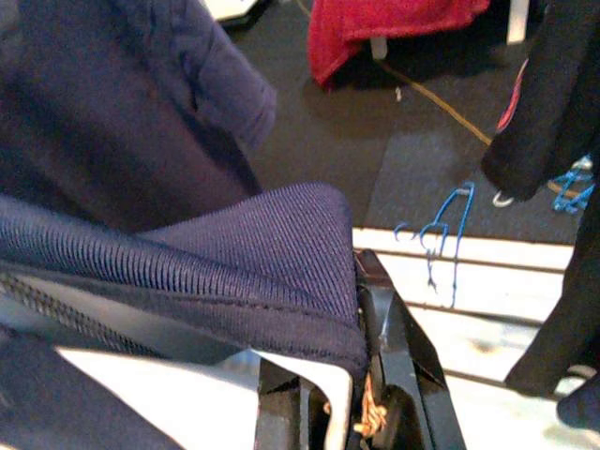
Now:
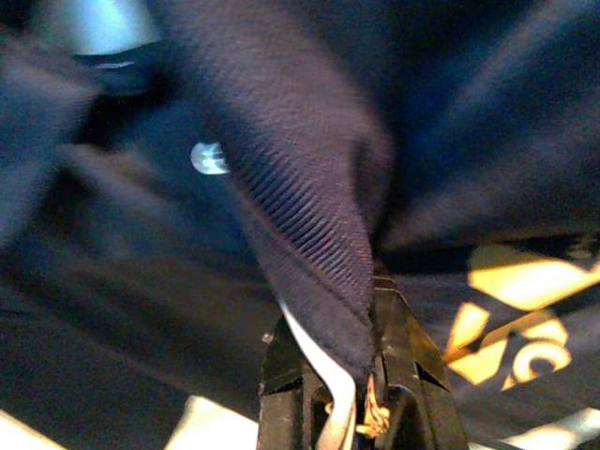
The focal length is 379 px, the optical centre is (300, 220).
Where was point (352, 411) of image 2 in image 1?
moved
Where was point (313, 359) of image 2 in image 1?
moved
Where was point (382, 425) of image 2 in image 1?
moved
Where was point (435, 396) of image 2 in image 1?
on the gripper
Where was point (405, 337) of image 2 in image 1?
on the gripper
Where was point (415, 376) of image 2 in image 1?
on the gripper
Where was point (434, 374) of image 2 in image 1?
on the gripper
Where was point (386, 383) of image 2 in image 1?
on the gripper
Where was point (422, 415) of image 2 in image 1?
on the gripper
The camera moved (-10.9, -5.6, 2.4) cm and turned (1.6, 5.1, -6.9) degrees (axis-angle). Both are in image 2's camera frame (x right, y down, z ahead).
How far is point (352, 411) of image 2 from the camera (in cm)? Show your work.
Same point in image 1: it moved, so can't triangulate
Estimated depth ≈ 6.5 cm
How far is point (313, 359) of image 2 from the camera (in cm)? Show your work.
Same point in image 1: it moved, so can't triangulate
Estimated depth ≈ 6.8 cm
